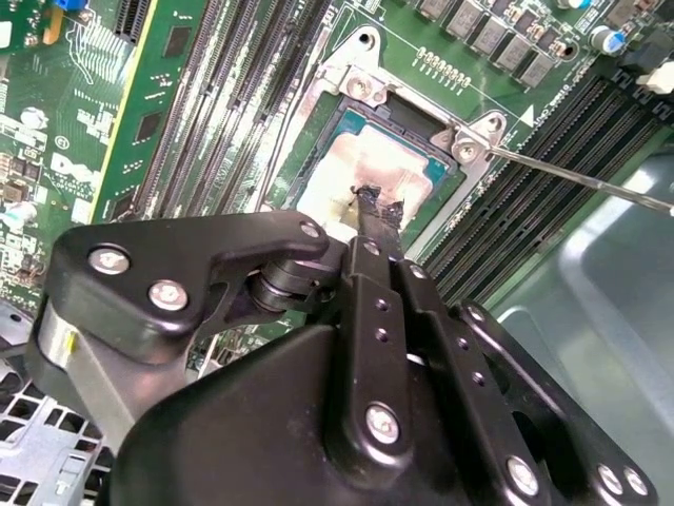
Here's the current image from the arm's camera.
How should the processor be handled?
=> Gently, by its edges, without touching the contacts.
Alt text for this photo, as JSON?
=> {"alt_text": "A black robotic gripper reaching toward a processor on a green circuit board"}
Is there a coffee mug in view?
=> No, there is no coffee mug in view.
Give the depth of the cpu seen at [362, 162] relative to the camera. Round it.
=> Approximately 16 cm
how far away is the point at [40, 334] from the camera in this shot
Round it.
=> Approximately 7 cm
